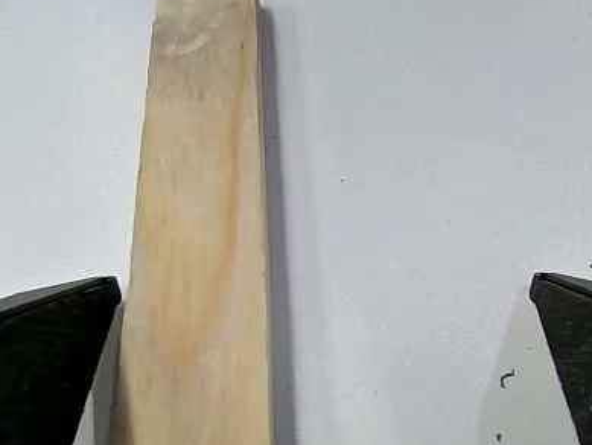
1. Along the viewing direction, how far away is the point at (305, 51) (mm)?
144
2. Depth estimate for the crossbar at pixel (201, 281), please. I need it in mm.
94
3. Pick the farther one: the point at (445, 378) or the point at (551, 43).
point at (551, 43)
4. Please report the distance between the lens and the point at (449, 63). I need it in mm.
136
5. What distance is there between the crossbar at pixel (201, 281) and the point at (393, 229) (mm)?
47
6. what depth is the point at (248, 17) at
I need it in mm.
120
